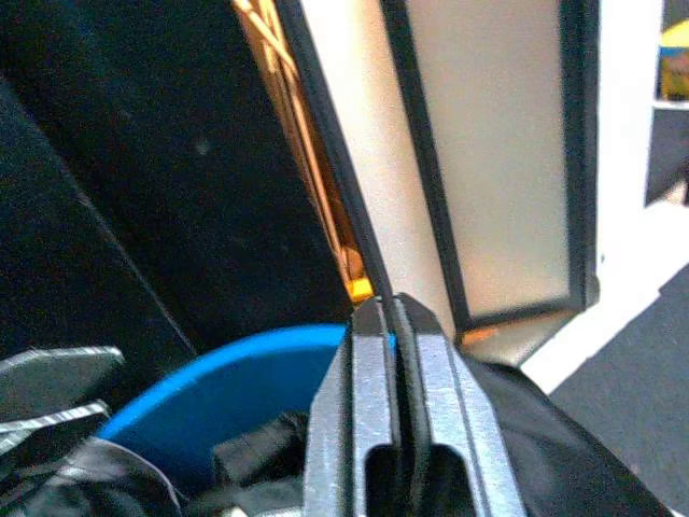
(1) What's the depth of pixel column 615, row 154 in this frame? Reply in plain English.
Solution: From the lens, pixel column 615, row 154 is about 0.914 m away.
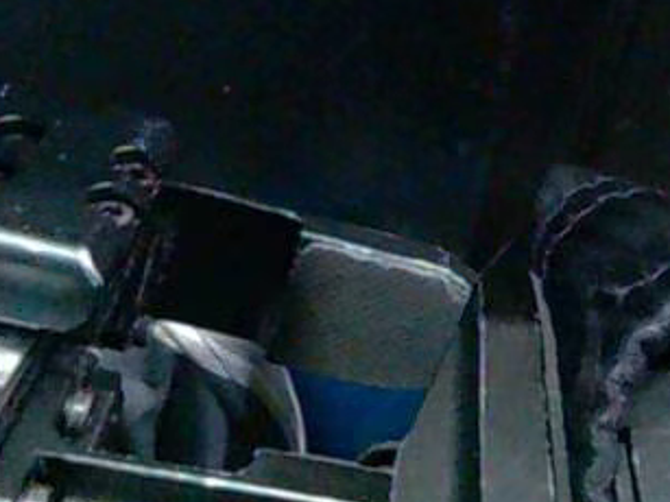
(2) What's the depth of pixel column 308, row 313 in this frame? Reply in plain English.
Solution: From the lens, pixel column 308, row 313 is about 0.148 m away.
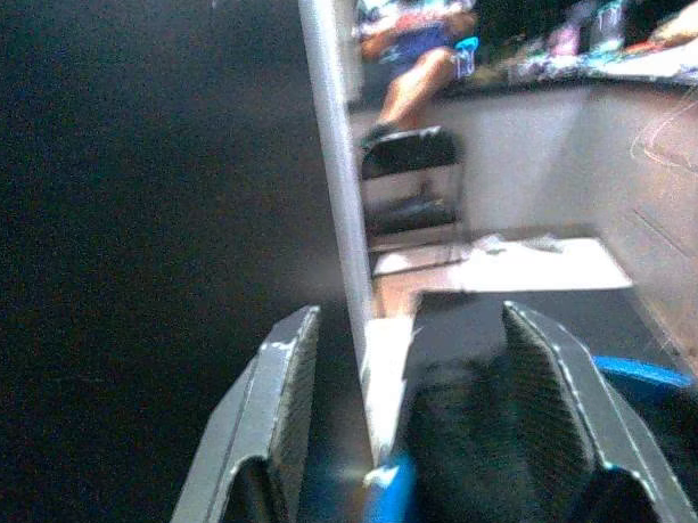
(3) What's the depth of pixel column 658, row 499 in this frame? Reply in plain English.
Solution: From the lens, pixel column 658, row 499 is about 0.060 m away.
